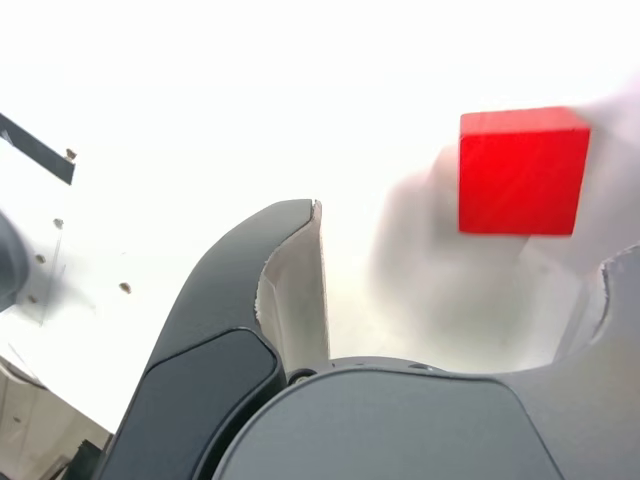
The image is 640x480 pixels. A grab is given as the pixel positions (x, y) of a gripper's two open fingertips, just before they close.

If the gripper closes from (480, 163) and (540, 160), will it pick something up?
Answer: No

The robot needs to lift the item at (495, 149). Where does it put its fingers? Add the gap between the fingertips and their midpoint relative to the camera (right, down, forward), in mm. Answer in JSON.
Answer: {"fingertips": [[432, 165], [597, 158]], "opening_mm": 63, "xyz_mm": [81, -33, 163]}

